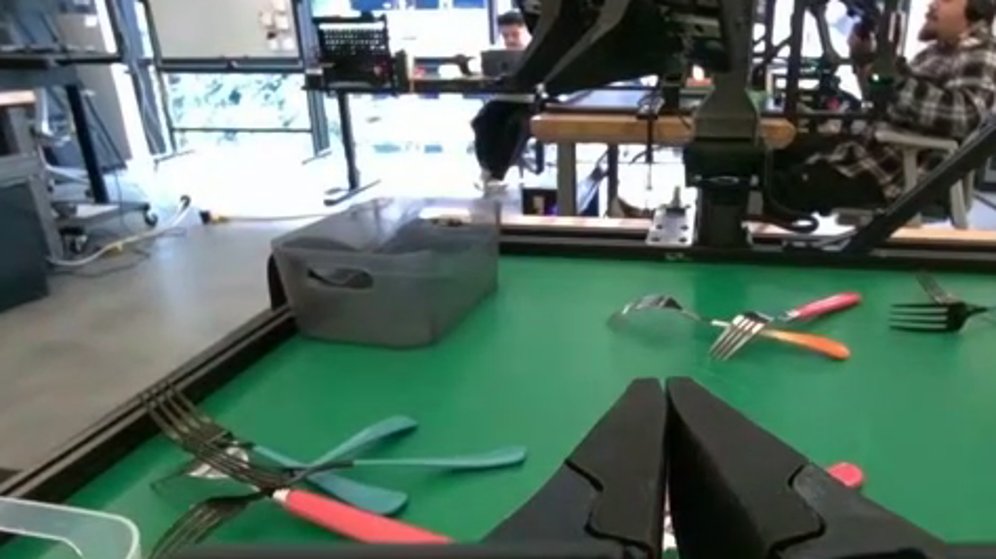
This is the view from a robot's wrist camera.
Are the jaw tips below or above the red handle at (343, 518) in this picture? Above
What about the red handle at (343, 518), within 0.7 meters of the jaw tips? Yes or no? Yes
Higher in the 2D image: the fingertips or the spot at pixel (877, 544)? The fingertips
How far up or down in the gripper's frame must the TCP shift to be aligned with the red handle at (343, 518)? 0.167 meters down
